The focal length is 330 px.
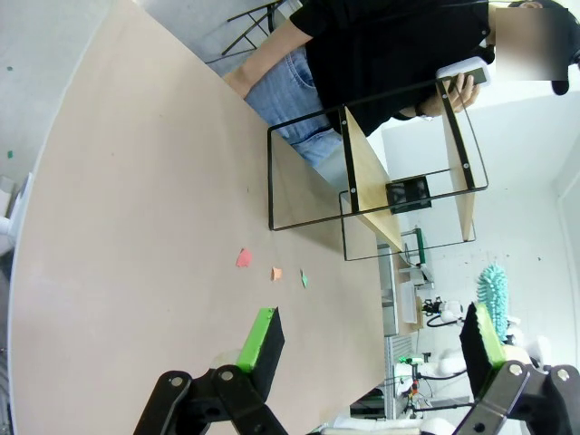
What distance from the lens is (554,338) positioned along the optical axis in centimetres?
238.4

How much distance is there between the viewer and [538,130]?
211.4 cm

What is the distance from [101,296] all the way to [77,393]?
97mm

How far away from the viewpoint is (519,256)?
2.839 metres

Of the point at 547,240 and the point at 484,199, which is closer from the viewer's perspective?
the point at 547,240

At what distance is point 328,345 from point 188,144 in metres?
0.529

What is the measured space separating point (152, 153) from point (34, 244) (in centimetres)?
18.0

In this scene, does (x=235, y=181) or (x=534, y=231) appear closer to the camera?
(x=235, y=181)

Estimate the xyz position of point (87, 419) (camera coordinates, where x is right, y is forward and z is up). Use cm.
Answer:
(-18.3, 21.7, -17.8)

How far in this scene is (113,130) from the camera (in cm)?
31.0

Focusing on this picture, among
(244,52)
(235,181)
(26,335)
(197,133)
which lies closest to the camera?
(26,335)

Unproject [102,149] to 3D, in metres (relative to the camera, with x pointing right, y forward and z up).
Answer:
(-0.194, 0.296, 0.076)

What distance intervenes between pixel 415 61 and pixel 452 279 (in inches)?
122.39

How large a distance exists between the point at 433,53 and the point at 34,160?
750mm

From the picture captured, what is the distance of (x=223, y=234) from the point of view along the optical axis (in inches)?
17.83

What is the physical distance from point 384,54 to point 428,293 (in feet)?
10.206

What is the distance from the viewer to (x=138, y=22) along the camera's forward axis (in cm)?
34.9

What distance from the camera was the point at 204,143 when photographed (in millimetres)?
449

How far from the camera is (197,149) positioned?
432mm

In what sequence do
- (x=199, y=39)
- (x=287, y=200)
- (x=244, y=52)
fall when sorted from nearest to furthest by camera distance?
(x=287, y=200), (x=199, y=39), (x=244, y=52)

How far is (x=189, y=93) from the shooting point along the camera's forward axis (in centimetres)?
43.3

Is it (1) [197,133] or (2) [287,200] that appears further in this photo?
(2) [287,200]

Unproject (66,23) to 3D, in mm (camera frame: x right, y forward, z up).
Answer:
(-246, 251, 219)
